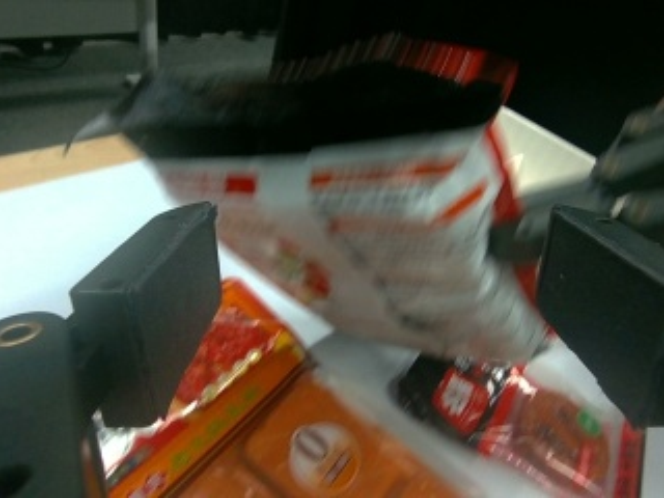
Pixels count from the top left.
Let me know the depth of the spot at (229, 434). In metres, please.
0.234 m

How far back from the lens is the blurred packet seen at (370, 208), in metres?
0.150 m

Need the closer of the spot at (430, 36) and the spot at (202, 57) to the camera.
the spot at (430, 36)

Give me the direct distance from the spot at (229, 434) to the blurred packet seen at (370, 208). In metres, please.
0.153 m

